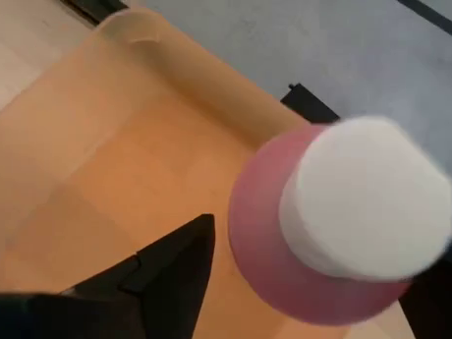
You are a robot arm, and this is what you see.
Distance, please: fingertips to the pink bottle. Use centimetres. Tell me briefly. Distance from the claw tips to the pink bottle is estimated at 6 centimeters.
